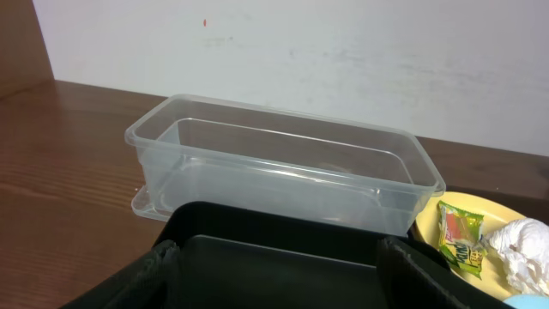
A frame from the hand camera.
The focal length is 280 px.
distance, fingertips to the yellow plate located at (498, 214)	422 millimetres
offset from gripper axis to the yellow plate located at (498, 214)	right 307 millimetres and down 168 millimetres
